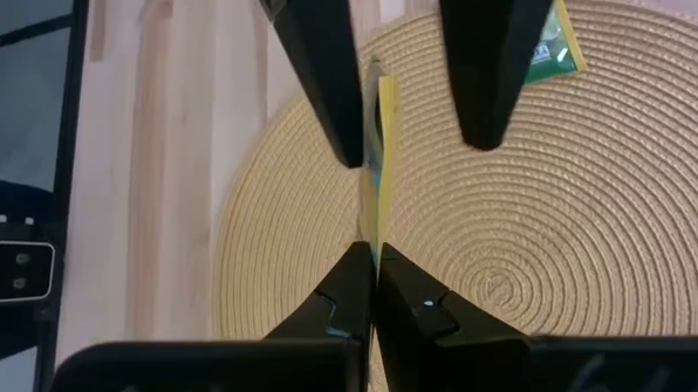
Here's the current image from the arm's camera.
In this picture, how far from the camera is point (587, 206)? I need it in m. 0.21
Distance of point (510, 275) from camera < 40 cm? yes
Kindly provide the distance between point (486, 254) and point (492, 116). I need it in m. 0.15
